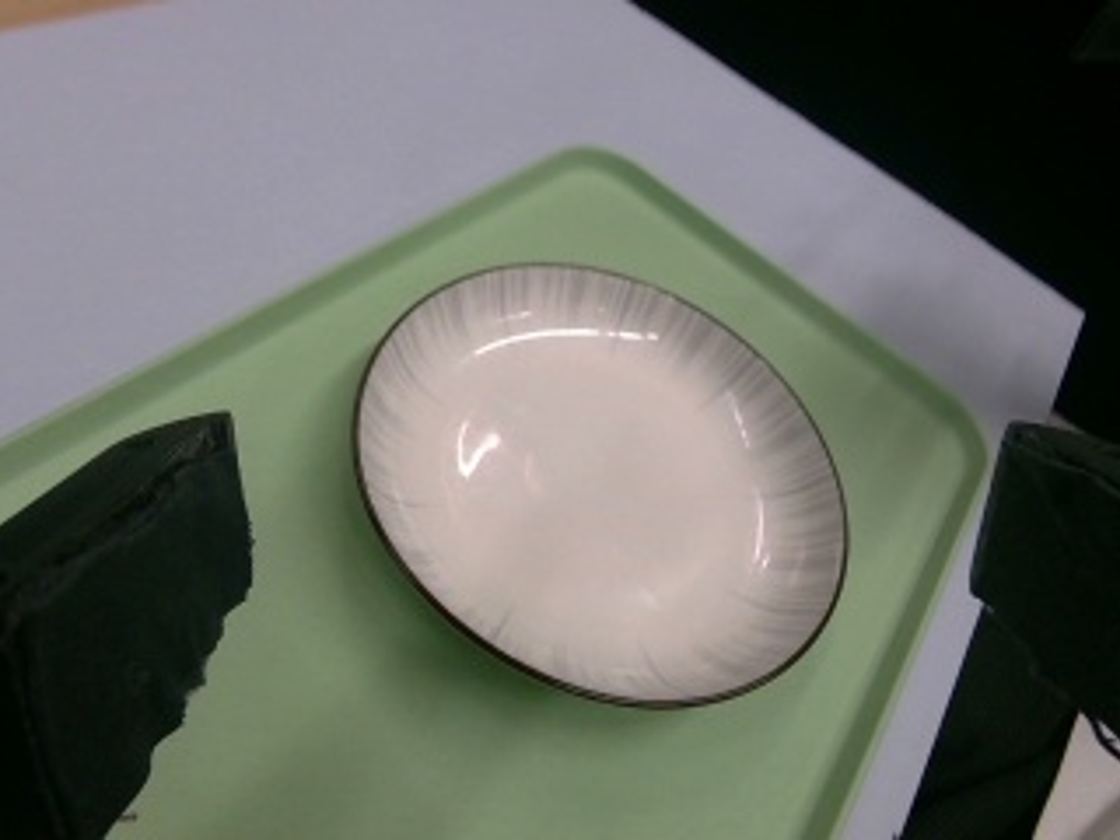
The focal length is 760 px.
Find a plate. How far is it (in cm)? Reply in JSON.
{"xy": [596, 477], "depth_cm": 29.4}
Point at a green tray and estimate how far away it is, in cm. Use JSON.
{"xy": [365, 733], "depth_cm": 22.2}
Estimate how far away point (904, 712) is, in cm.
28.0
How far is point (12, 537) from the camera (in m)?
0.062
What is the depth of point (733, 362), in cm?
32.2
